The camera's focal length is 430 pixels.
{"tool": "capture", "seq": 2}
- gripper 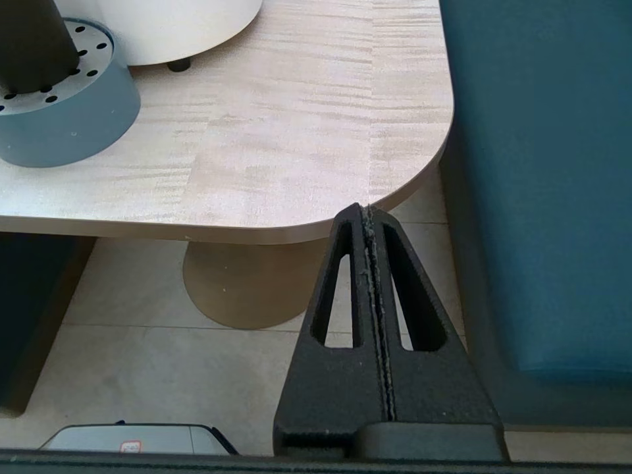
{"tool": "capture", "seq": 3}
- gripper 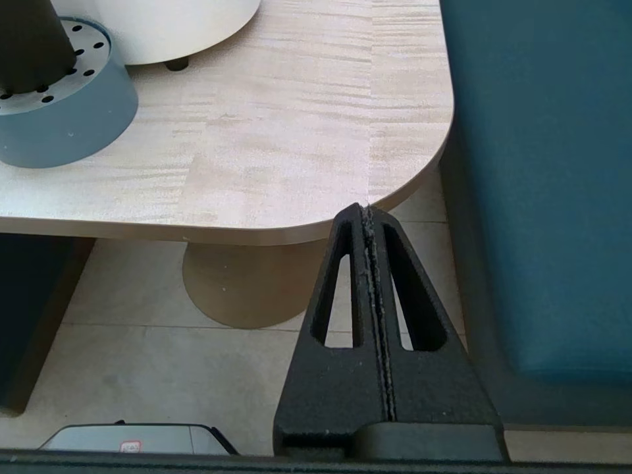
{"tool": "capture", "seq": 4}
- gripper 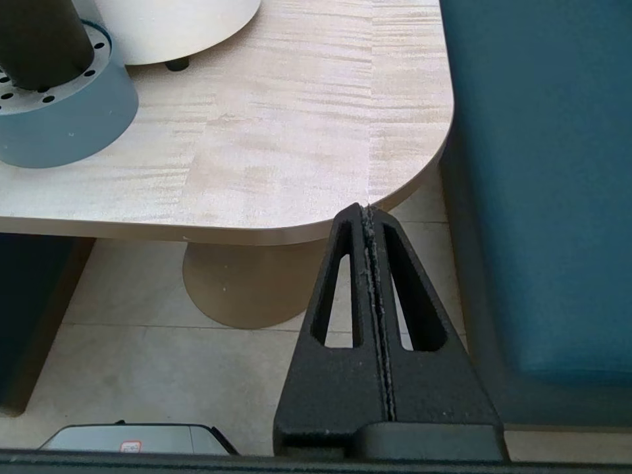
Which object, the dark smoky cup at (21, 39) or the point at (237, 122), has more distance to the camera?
point at (237, 122)
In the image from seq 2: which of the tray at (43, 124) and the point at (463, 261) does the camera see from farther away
point at (463, 261)
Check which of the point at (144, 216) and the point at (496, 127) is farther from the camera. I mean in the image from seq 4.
point at (496, 127)
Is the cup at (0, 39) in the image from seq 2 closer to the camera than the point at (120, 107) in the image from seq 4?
yes
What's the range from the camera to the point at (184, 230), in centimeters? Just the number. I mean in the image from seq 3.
28.7
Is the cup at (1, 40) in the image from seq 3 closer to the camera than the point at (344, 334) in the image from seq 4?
yes
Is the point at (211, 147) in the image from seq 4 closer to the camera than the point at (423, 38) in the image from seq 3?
yes
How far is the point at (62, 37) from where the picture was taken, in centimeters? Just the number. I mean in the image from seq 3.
29.3
